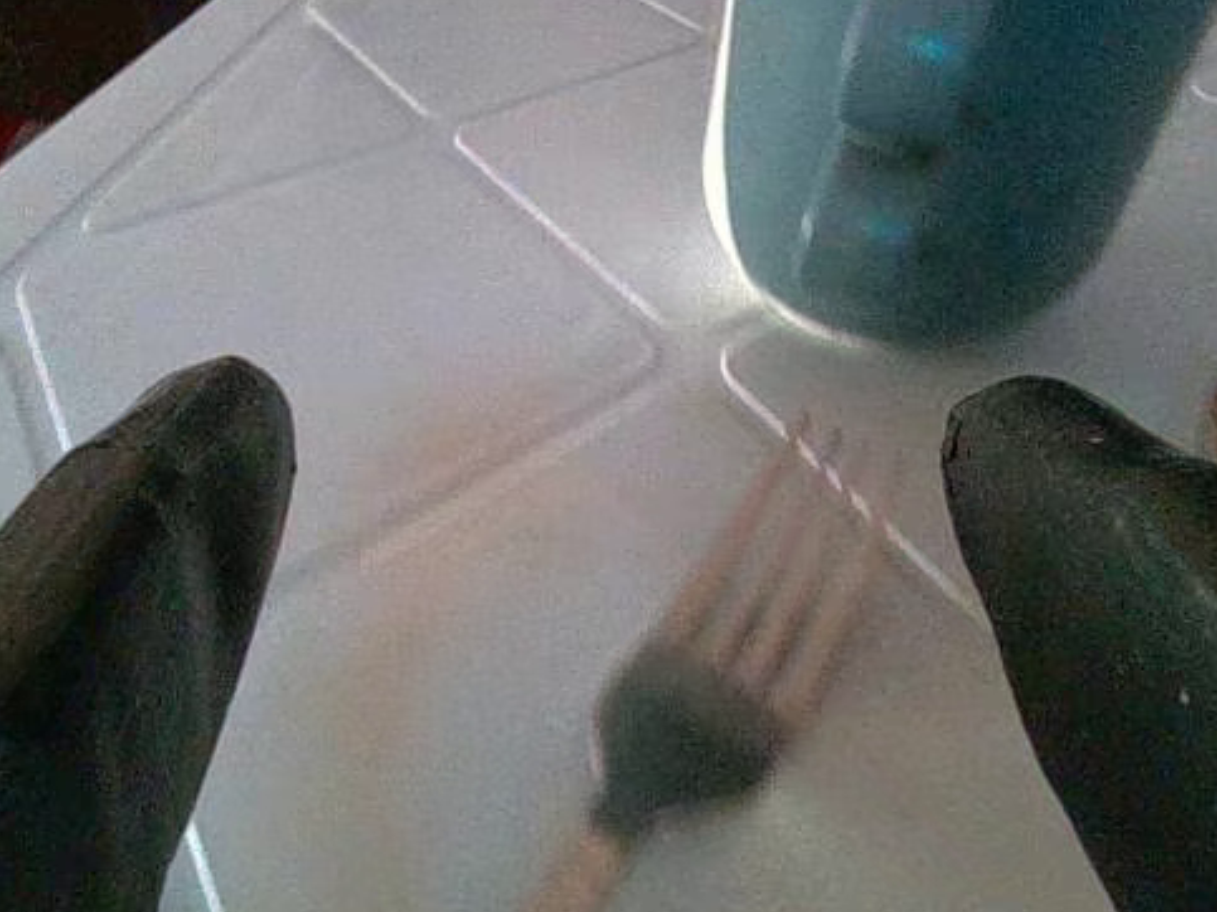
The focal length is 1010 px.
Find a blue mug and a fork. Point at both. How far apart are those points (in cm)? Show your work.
Blue mug: at (968, 41), depth ~ 13.7 cm
Fork: at (706, 684), depth ~ 12.8 cm
Gap in the image plane ~ 9.3 cm
Depth gap = 13.7 - 12.8 = 0.9 cm
Distance = sqrt(gap in the image plane**2 + depth gap**2) = sqrt(9.3**2 + 0.9**2) = 9.3 cm
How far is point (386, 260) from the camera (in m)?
0.207
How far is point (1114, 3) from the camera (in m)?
0.134
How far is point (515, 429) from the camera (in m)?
0.167
